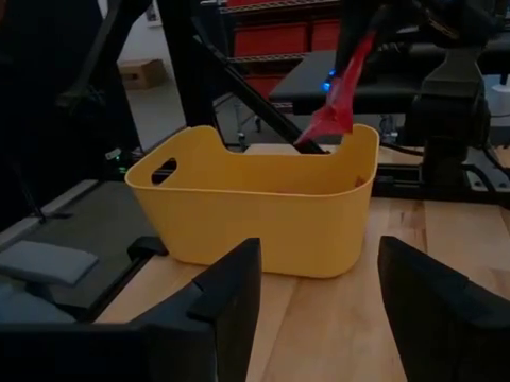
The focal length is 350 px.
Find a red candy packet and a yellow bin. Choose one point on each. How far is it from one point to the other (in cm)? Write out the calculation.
Red candy packet: pixel (332, 118), depth ≈ 28.5 cm
Yellow bin: pixel (287, 200), depth ≈ 31.3 cm
Difference across the image ≈ 7.7 cm
Depth difference = 31.3 − 28.5 = 2.8 cm
Distance = √(difference across the image² + depth difference²) = √(7.7² + 2.8²) = 8.2 cm
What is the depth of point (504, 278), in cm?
35.3
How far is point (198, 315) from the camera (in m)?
0.06
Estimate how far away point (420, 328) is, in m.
0.08
